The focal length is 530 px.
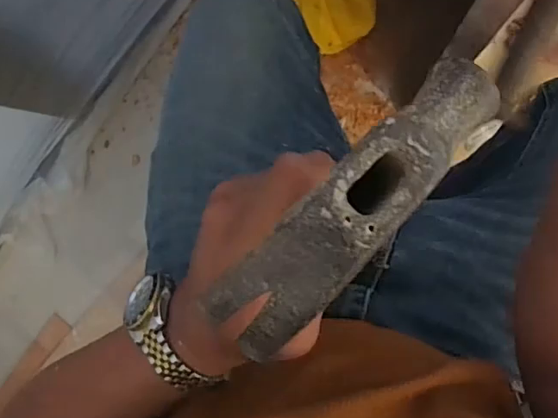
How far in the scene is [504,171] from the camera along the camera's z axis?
0.50 m

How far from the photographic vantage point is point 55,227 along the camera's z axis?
3.254 feet

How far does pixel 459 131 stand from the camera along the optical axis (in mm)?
151

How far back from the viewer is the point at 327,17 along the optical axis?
3.230 feet

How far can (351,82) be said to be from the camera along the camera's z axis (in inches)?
40.68

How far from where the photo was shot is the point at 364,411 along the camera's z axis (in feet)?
0.94
